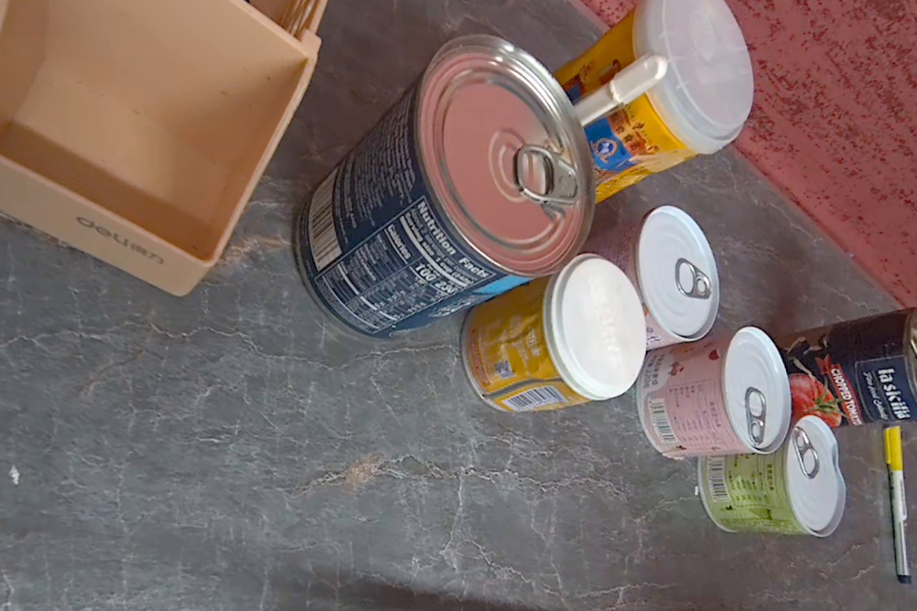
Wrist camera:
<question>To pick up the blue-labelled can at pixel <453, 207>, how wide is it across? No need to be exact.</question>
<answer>80 mm</answer>
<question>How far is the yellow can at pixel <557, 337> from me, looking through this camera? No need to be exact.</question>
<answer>285 mm</answer>
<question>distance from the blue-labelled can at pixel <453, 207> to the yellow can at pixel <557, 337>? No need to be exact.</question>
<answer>99 mm</answer>
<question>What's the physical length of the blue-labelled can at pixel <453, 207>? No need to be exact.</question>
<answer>128 mm</answer>
